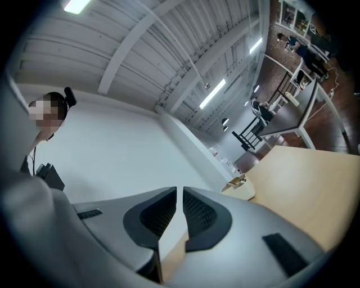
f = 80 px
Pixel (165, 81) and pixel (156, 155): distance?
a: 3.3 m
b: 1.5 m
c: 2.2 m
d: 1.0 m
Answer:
b
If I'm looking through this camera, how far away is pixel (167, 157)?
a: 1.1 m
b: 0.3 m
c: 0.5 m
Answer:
a
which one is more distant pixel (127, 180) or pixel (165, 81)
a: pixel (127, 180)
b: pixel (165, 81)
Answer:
b
